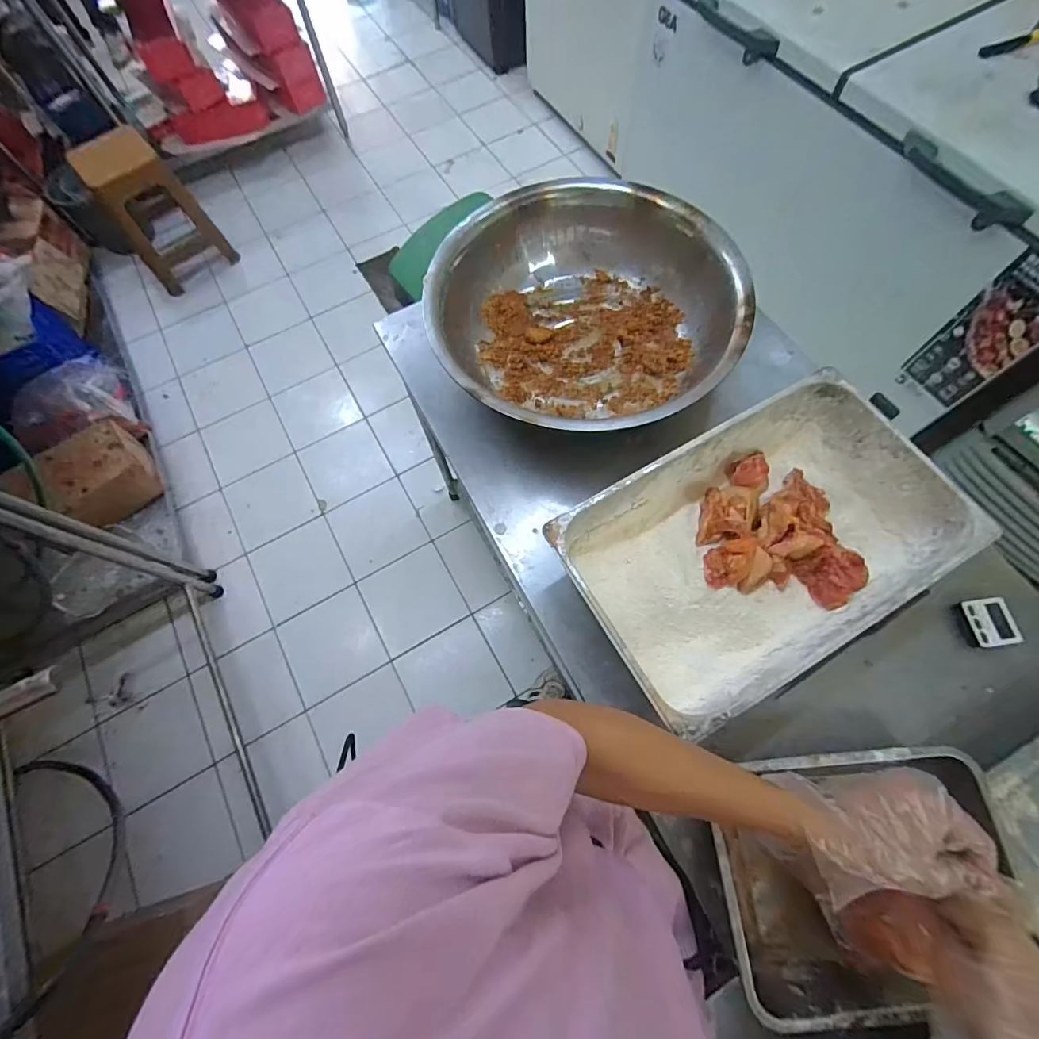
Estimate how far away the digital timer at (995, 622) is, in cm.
72.4
